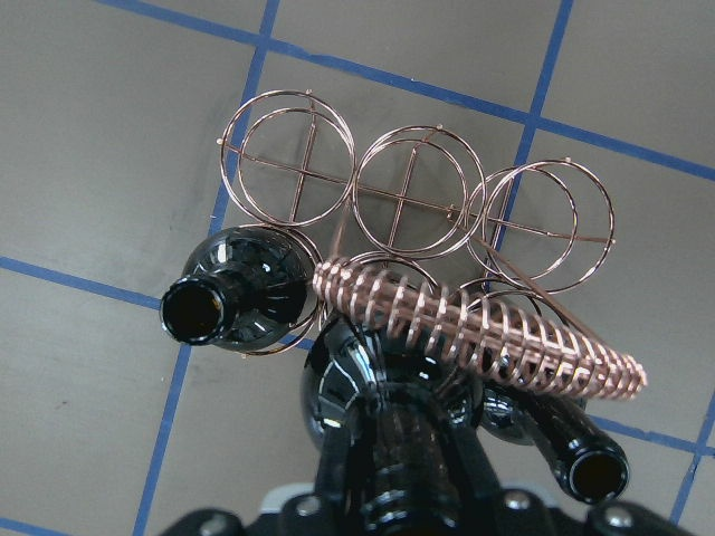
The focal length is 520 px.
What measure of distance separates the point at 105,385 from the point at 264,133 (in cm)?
26.5

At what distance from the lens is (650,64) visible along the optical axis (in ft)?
1.429

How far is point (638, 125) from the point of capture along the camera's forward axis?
0.441m

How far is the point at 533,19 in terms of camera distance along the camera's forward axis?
43.0 centimetres

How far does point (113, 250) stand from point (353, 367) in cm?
34.3

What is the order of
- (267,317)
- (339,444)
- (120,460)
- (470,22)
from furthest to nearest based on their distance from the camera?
(120,460), (470,22), (267,317), (339,444)

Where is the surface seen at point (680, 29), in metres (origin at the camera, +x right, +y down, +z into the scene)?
(0.268, -0.199, 0.433)

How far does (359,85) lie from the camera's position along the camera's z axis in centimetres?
43.4

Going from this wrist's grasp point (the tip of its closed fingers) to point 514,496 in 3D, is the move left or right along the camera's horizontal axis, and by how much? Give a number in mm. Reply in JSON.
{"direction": "right", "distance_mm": 22}

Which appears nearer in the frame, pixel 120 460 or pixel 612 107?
pixel 612 107

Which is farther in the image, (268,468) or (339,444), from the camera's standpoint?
(268,468)

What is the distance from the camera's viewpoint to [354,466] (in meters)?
0.132

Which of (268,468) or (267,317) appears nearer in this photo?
(267,317)

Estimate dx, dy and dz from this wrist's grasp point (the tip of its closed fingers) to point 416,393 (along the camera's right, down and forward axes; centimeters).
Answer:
(0.6, -1.9, 0.6)

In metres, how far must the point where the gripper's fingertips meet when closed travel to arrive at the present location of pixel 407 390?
0.021

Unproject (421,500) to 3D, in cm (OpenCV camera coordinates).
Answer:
(1.2, 5.1, 11.1)

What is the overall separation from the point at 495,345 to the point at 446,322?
13 mm

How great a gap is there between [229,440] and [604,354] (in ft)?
1.320

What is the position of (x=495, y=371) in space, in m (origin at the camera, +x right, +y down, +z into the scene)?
(0.033, 0.027, 0.131)

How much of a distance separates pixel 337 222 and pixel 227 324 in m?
0.255

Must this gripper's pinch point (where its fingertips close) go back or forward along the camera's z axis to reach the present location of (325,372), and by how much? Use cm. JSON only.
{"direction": "forward", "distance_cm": 3.3}

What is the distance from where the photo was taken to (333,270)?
13.6 cm

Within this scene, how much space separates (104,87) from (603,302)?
0.468 meters

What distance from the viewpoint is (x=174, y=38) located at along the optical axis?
0.428m

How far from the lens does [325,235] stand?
1.467ft

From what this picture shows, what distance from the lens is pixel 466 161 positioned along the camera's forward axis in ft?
1.445

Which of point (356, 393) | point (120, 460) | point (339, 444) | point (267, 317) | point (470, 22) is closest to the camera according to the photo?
point (339, 444)
